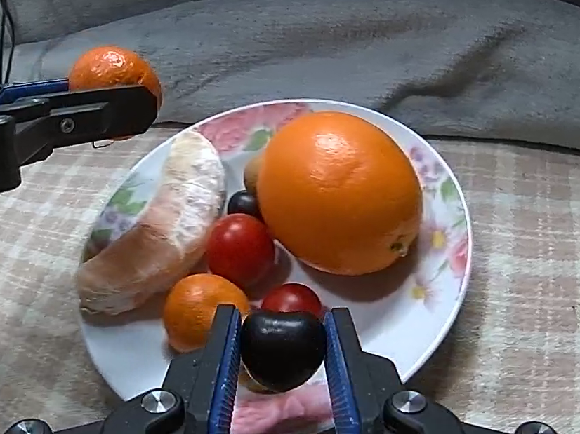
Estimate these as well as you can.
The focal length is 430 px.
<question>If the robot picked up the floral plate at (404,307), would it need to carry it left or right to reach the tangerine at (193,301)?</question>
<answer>Left</answer>
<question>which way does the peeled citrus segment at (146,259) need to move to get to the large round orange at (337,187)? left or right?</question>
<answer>Right</answer>
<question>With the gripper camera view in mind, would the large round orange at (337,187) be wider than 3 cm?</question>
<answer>Yes</answer>
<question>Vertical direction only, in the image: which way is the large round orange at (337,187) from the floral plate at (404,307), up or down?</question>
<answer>Up</answer>
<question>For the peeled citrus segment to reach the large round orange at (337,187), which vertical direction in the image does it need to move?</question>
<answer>Up</answer>
